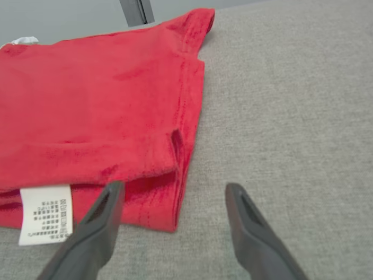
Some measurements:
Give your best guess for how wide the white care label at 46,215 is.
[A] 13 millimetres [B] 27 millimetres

B

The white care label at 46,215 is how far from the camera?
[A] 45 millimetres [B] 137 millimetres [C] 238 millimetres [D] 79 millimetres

B

